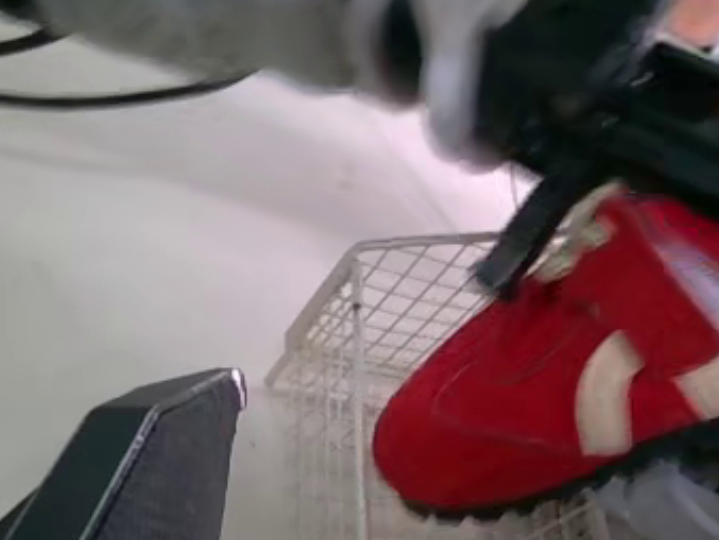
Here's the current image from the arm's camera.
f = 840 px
[request] Distance from camera: which is greater, the spot at (301, 392) or the spot at (677, 326)?
[reply] spot at (301, 392)
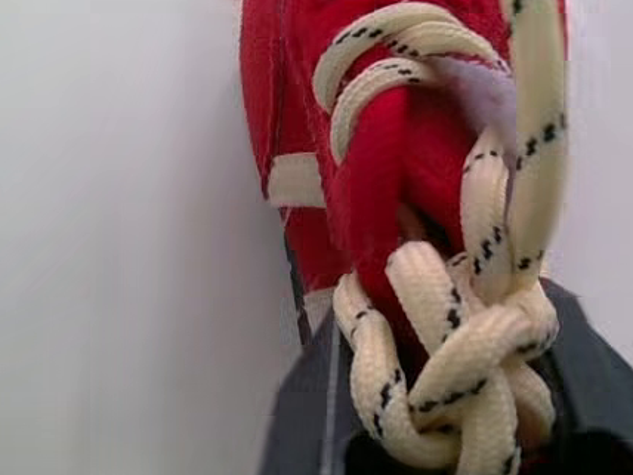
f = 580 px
[request] Distance from camera: which is greater, the spot at (158, 204) or the spot at (456, 136)?
[reply] spot at (158, 204)
